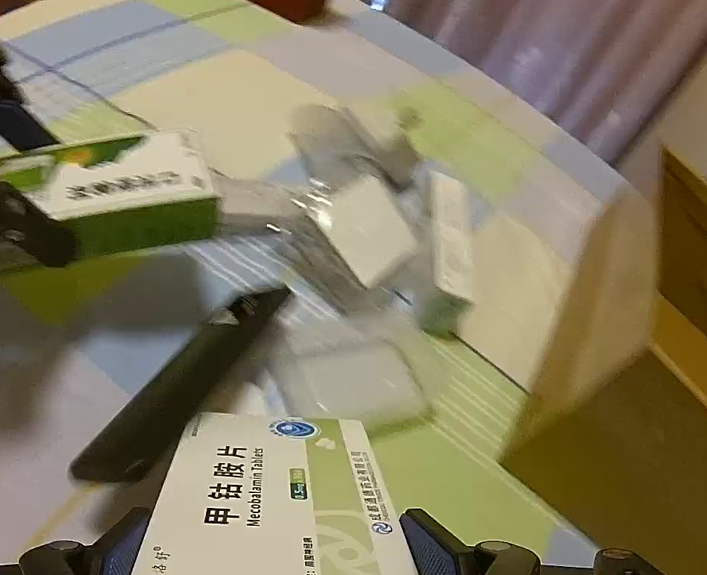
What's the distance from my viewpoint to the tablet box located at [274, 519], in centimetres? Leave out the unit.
11.7
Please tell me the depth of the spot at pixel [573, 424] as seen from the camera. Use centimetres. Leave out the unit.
27.2
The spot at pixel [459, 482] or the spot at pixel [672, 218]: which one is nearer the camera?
spot at pixel [459, 482]
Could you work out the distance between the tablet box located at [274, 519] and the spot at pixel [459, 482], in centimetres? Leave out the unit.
20.4
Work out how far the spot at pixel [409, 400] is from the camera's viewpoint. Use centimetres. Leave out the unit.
32.0
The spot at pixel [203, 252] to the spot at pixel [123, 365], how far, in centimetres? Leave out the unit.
9.4
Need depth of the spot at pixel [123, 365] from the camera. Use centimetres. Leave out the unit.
26.3
